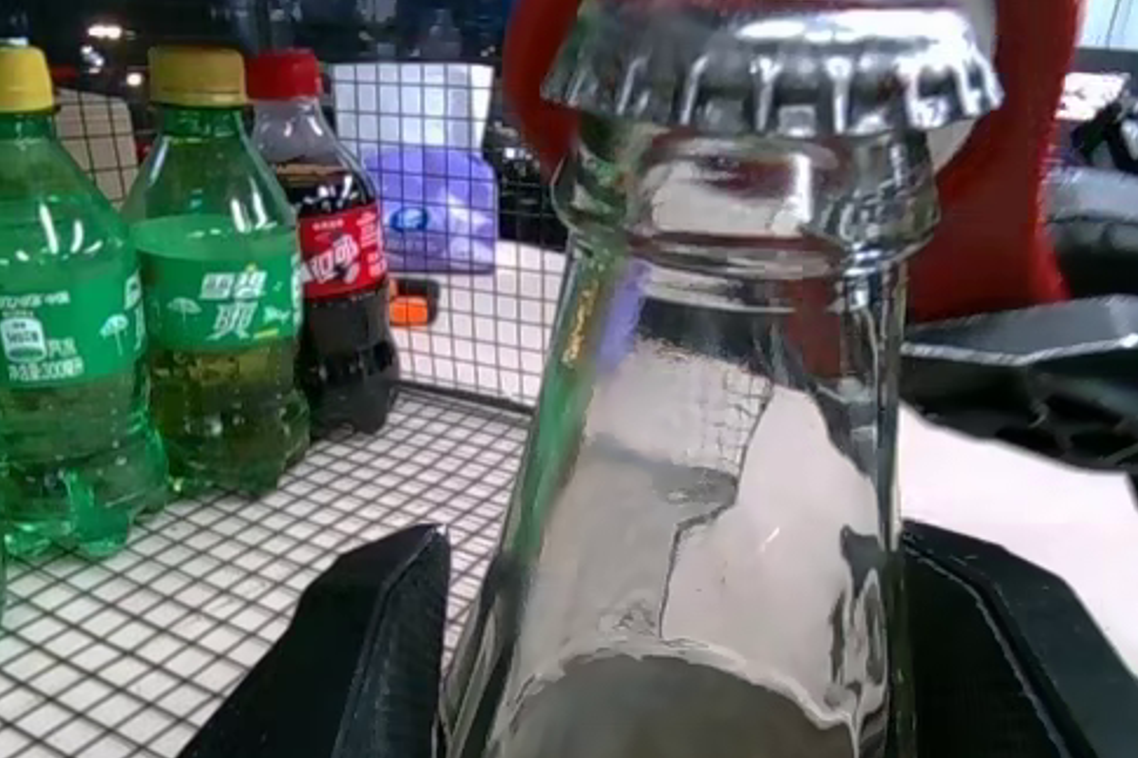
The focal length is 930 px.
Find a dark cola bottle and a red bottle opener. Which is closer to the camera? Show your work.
Dark cola bottle: at (346, 362), depth ≈ 40.2 cm
Red bottle opener: at (991, 261), depth ≈ 10.2 cm
Comparison: 10.2 < 40.2
Closer: red bottle opener
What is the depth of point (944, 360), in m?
0.105
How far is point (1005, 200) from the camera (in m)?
0.095
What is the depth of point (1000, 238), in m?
0.099
